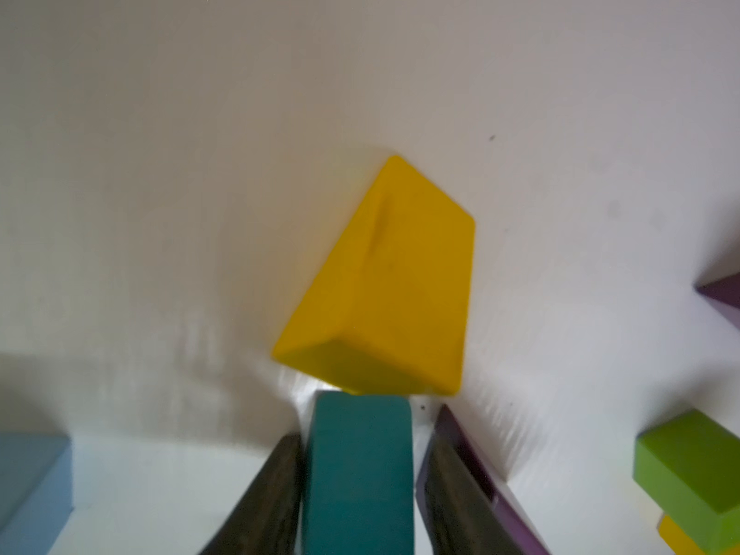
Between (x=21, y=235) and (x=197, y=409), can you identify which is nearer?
(x=21, y=235)

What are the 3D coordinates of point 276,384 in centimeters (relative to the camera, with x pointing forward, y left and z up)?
(8.4, 2.6, -2.7)

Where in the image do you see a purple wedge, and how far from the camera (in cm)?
(464, 447), 9.2 cm

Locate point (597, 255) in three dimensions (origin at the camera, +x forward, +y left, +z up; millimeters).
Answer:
(91, -66, 6)

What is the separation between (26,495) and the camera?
66 mm

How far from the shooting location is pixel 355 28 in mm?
59

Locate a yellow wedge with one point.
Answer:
(382, 289)

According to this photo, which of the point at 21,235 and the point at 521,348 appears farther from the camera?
the point at 521,348

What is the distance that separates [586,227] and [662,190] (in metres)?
0.023

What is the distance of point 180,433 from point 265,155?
0.241ft

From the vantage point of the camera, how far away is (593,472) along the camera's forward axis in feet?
0.448

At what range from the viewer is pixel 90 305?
67 mm

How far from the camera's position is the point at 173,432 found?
3.28 inches

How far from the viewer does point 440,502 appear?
3.15 inches

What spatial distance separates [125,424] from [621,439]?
178 millimetres

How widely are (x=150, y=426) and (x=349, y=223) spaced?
7.3 cm

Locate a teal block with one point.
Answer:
(359, 471)

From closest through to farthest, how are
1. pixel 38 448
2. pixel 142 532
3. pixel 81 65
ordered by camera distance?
pixel 81 65 < pixel 38 448 < pixel 142 532

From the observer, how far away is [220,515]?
3.91 inches

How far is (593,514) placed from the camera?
150 millimetres
